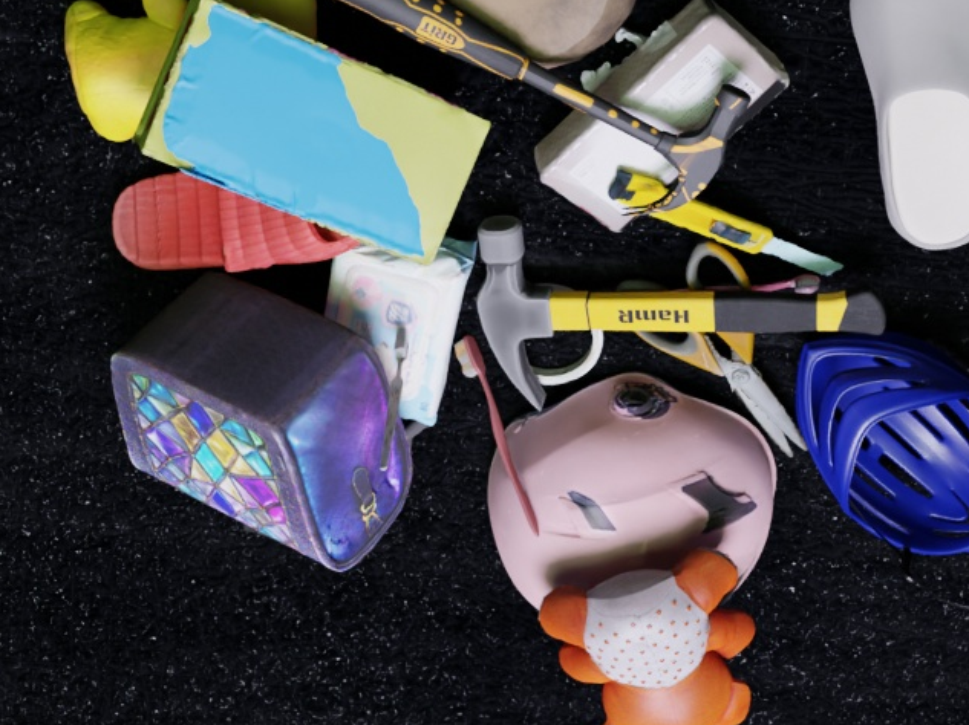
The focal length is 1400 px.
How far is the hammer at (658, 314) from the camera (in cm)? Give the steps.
Edge pixels: (478, 242), (884, 330)
Physical size across the view ≈ 33.2 cm
Size in the image = √((884 − 478)² + (330 − 242)²) = 415 px
Depth = focal length × physical size / size in the image = 1400 × 33.2 / 415 = 112.0 cm
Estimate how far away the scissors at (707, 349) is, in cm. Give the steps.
Edge pixels: (696, 243), (788, 458)
Physical size across the view ≈ 19.5 cm
Size in the image = √((788 − 696)² + (458 − 243)²) = 234 px
Depth = focal length × physical size / size in the image = 1400 × 19.5 / 234 = 116.7 cm
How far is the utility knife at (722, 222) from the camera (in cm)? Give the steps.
Edge pixels: (611, 181), (841, 266)
Physical size across the view ≈ 19.1 cm
Size in the image = √((841 − 611)² + (266 − 181)²) = 245 px
Depth = focal length × physical size / size in the image = 1400 × 19.1 / 245 = 109.1 cm
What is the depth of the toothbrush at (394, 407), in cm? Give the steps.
Edge pixels: (398, 326), (383, 471)
Physical size across the view ≈ 10.8 cm
Size in the image = √((398 − 383)² + (471 − 326)²) = 146 px
Depth = focal length × physical size / size in the image = 1400 × 10.8 / 146 = 103.6 cm
